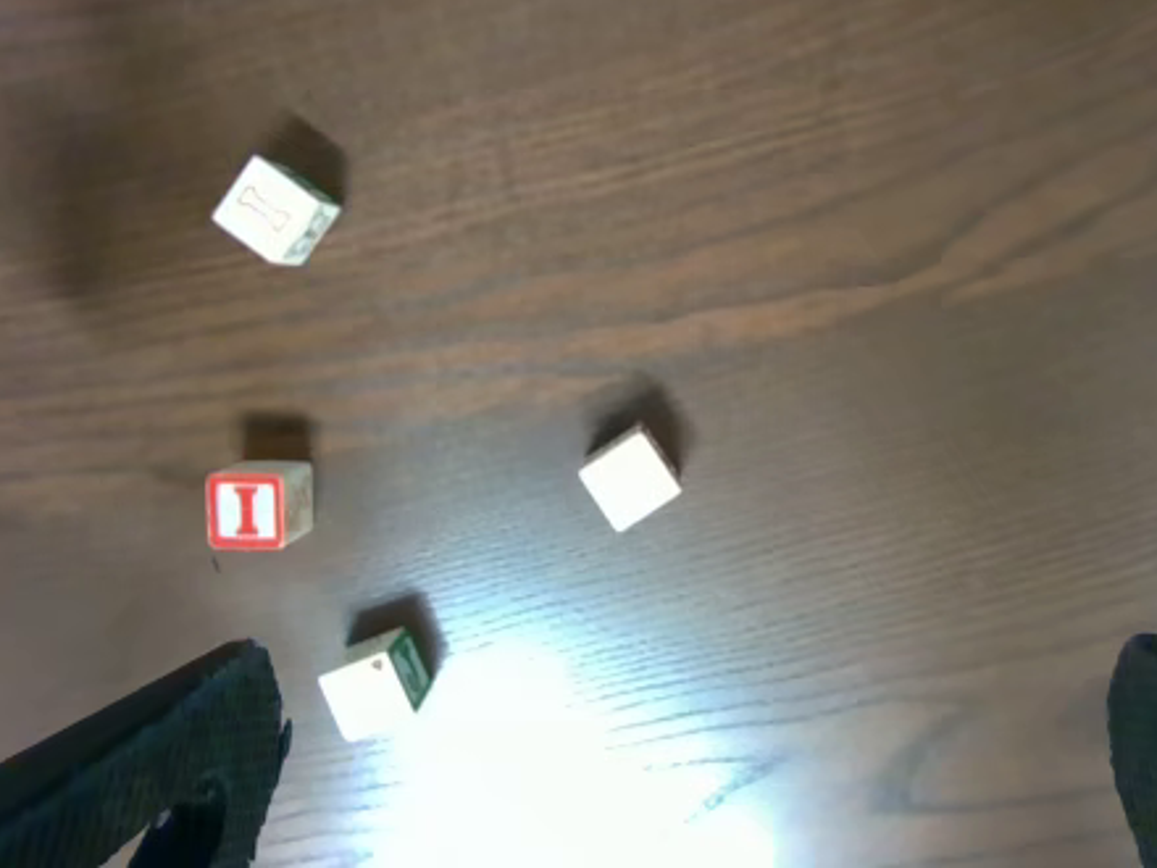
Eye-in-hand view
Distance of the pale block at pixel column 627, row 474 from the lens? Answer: Approximately 33.9 cm.
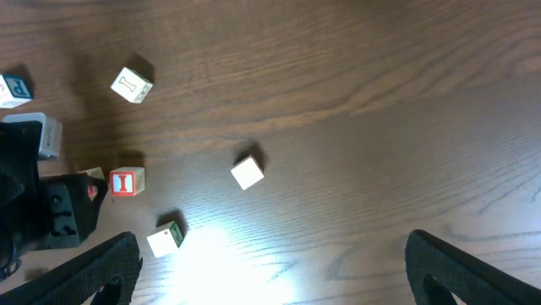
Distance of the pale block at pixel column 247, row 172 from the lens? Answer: Approximately 33.7 cm.
